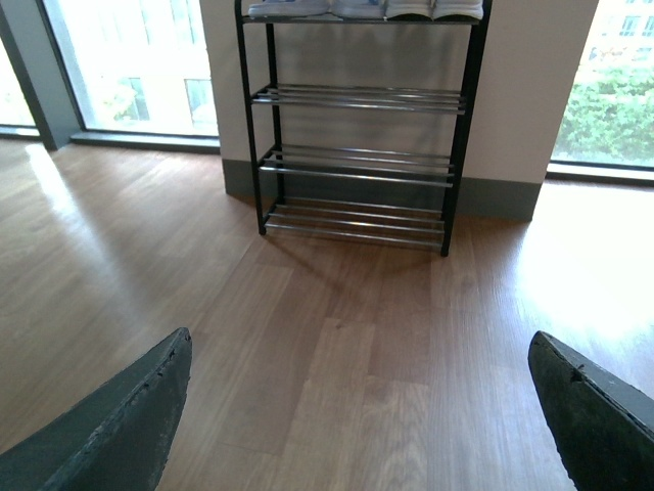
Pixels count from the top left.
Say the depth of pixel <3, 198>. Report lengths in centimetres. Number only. 126.4
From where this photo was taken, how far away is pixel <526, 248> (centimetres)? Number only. 106.2
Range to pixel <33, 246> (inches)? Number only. 41.3
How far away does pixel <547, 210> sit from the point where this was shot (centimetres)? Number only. 124.4
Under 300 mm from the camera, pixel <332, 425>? No.
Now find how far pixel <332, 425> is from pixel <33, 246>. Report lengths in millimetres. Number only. 923
